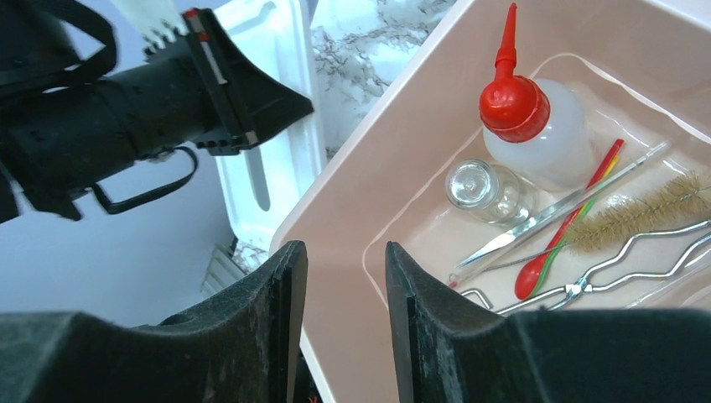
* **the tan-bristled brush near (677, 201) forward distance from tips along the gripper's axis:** 3 inches
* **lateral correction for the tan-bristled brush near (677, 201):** right
